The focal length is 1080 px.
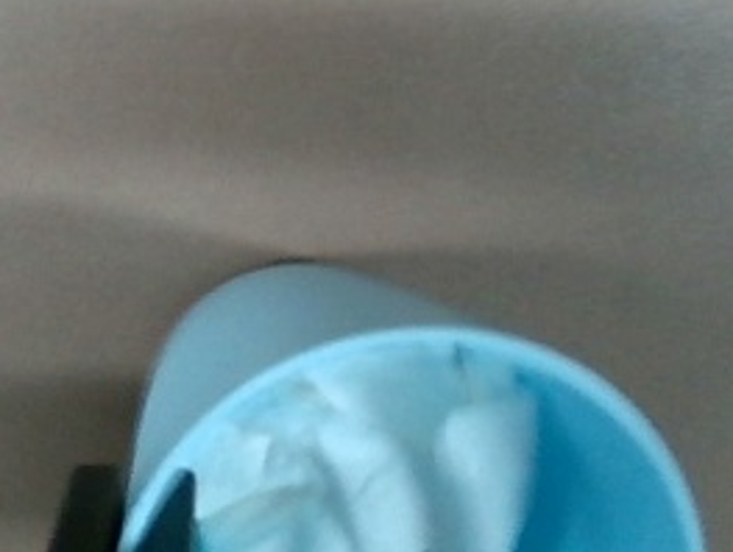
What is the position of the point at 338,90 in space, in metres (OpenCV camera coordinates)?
(-0.006, -0.036, 0.207)

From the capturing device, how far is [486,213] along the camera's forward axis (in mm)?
219

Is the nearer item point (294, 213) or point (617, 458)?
point (617, 458)

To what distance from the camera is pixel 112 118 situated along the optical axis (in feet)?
0.658

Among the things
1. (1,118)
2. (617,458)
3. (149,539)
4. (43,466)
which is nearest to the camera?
(149,539)

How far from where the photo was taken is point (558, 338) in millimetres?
229

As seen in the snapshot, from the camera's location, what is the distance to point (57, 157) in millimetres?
201

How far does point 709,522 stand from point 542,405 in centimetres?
8.0

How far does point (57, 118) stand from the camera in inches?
7.82

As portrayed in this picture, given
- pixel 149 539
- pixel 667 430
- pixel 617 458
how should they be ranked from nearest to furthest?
1. pixel 149 539
2. pixel 617 458
3. pixel 667 430

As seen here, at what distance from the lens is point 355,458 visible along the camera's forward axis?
0.184 metres

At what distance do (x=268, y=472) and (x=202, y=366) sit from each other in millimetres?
26

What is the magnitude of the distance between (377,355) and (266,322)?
0.022 metres

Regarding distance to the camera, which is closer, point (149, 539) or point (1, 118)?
point (149, 539)

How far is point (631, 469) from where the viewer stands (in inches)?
6.65

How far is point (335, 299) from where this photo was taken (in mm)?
181

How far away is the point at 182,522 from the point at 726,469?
0.140 meters

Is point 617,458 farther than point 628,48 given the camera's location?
No

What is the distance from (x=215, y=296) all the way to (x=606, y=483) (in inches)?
3.01

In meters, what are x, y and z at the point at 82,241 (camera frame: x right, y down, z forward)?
(-0.056, -0.007, 0.206)

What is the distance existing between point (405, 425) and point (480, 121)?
0.064 meters

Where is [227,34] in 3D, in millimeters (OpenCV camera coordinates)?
(-26, -46, 200)

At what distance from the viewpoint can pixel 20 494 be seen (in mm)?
218
